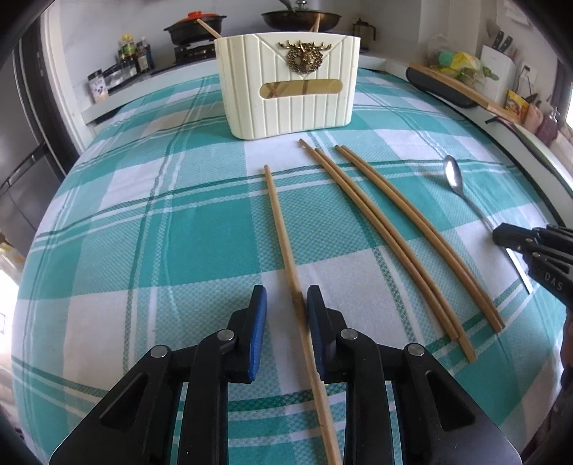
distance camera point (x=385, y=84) 44.2 centimeters
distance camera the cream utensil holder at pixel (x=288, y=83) 19.2 centimeters
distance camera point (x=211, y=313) 12.2 centimeters
